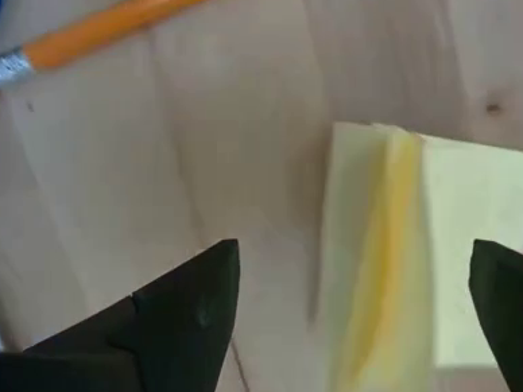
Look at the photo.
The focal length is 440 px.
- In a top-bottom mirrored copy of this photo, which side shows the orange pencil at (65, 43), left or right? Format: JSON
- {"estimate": "left"}
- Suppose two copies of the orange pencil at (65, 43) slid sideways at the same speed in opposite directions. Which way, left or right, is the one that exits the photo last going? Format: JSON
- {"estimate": "right"}
